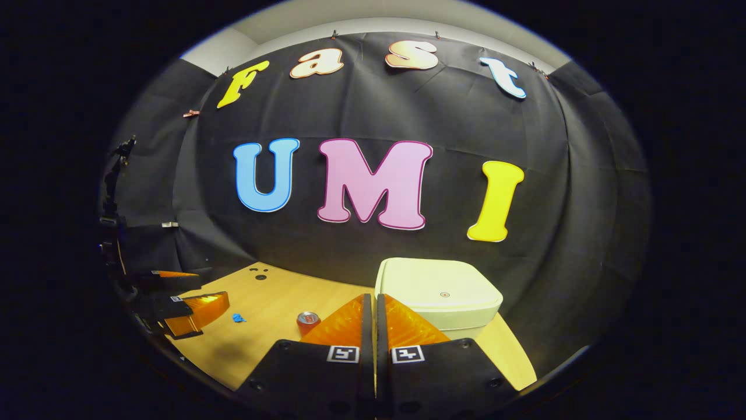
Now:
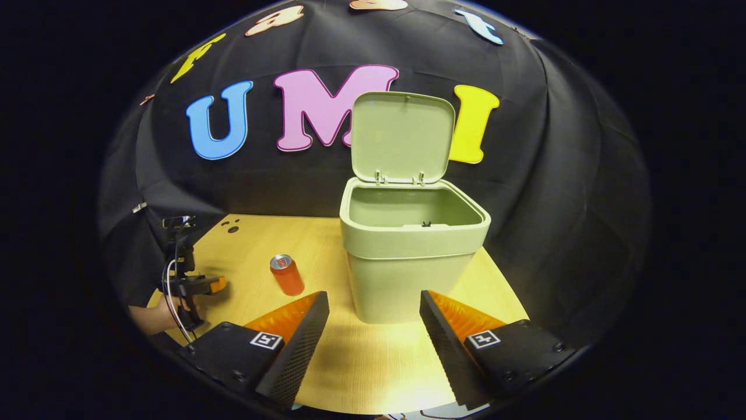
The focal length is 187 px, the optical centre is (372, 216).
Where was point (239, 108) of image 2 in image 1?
[285, 166]
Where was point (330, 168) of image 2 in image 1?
[363, 242]
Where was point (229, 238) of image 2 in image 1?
[256, 284]
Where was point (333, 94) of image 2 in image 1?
[373, 171]
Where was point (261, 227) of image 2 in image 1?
[289, 282]
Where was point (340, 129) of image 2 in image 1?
[376, 208]
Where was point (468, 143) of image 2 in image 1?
[494, 223]
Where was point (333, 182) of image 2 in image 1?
[364, 255]
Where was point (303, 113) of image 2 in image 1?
[344, 186]
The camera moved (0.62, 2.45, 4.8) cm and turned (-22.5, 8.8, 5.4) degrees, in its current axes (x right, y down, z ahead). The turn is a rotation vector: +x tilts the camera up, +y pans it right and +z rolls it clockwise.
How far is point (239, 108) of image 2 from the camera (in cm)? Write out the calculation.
Match in image 1: (285, 166)
Lens distortion: too large to triangulate
Depth ≈ 36.8 cm
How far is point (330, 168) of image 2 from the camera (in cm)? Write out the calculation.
Match in image 1: (363, 242)
Lens distortion: too large to triangulate
Depth ≈ 56.7 cm
